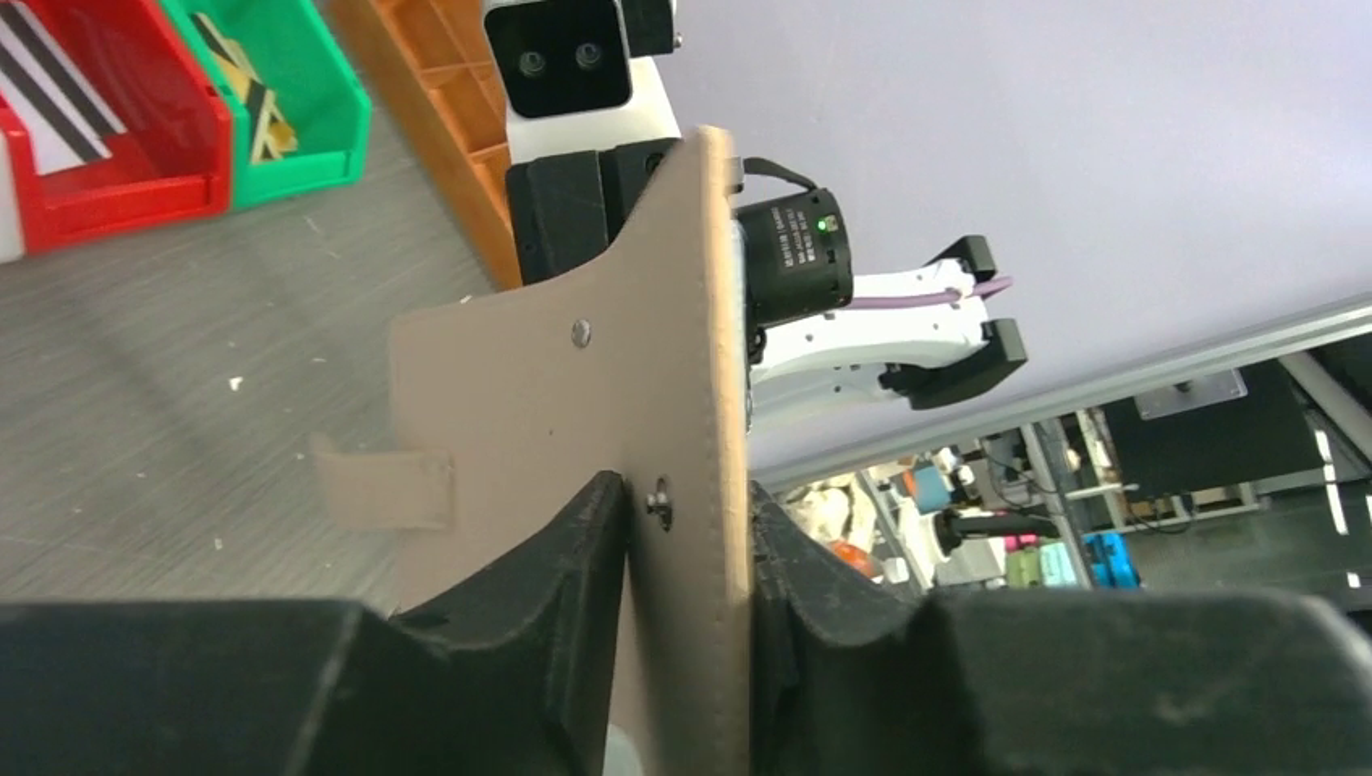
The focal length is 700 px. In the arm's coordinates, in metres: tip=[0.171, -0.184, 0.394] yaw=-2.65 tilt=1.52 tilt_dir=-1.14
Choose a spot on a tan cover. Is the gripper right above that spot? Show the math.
Tan cover: at (546, 411)
Going straight down, the gripper lands at: (25, 699)
Gap right in the image: about -0.011 m, ignoring height (the point only appears right of the landing spot because of the viewpoint)
Gap up in the image: about 0.023 m
Image right, in the arm's axes = (cos(yaw), sin(yaw)) = (cos(-2.65), sin(-2.65)) = (-0.882, -0.472)
Image up, in the arm's axes = (-sin(yaw), cos(yaw)) = (0.472, -0.882)
Move = gap right * image right + gap up * image up = -0.011 * (-0.882, -0.472) + 0.023 * (0.472, -0.882) = (0.021, -0.015) m
New position = tip + move = (0.171, -0.184) + (0.021, -0.015) = (0.192, -0.199) m
Length of the move = sqrt(0.021^2 + (-0.015)^2) = 0.026 m
Lined up (within 0.02 m)? 0.026 >= 0.02, so no
